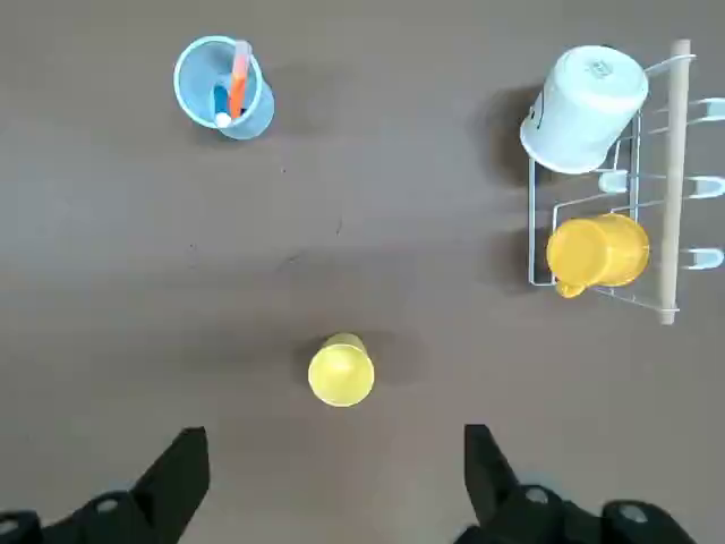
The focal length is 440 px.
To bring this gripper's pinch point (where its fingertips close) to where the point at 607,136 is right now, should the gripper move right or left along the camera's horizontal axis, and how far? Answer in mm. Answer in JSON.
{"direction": "right", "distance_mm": 241}

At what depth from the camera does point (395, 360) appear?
593mm

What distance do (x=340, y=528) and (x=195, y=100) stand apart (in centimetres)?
59.8

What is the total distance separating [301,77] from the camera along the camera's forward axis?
538mm

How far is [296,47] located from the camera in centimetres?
53.3

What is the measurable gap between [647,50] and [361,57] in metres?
0.35

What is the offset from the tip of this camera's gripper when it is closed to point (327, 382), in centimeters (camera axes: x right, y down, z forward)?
(-3.4, 7.4, 36.4)

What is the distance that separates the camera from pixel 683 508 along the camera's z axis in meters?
0.62

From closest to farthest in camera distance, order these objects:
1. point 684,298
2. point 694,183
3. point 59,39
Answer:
point 694,183
point 59,39
point 684,298

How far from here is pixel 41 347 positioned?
589 mm

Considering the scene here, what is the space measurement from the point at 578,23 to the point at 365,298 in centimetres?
42.8

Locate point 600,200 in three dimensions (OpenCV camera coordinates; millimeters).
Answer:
(303, -95, 557)

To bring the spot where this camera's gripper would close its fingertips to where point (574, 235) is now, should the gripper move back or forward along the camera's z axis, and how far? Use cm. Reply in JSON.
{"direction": "forward", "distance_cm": 26.7}

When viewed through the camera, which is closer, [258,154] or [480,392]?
[258,154]

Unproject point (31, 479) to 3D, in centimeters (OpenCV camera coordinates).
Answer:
(-47.2, 29.2, 61.8)

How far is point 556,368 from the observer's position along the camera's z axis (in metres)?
0.59

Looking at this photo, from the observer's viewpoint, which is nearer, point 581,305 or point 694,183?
point 694,183

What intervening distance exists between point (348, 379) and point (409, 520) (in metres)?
0.27

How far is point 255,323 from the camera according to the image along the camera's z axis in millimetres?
585

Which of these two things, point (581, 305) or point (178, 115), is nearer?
point (178, 115)

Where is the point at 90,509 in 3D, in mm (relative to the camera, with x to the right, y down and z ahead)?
(-60, 52, 96)

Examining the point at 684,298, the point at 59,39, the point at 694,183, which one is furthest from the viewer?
the point at 684,298

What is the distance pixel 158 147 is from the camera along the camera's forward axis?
550mm

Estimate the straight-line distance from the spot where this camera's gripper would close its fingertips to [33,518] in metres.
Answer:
0.09

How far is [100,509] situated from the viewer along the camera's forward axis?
95mm

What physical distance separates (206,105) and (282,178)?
12.0 cm

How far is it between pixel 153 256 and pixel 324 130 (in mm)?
276
